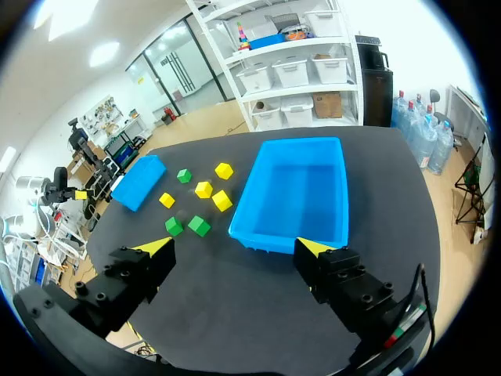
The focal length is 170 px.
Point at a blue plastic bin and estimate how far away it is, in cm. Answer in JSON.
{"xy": [142, 178], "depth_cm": 51.9}
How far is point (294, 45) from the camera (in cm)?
87.0
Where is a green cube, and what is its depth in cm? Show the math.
Position in the image: (197, 225)
Edge pixels: (192, 220), (207, 232)
Apparent span = sqrt((207 - 192)**2 + (232 - 220)**2) = 19 px
Physical span ~ 4.0 cm
Depth = focal length * physical span / apparent span = 170 * 4.0 / 19 = 35.8 cm
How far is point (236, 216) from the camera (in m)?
0.256
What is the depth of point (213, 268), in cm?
28.3
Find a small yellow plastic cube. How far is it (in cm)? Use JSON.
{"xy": [223, 170], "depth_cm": 42.7}
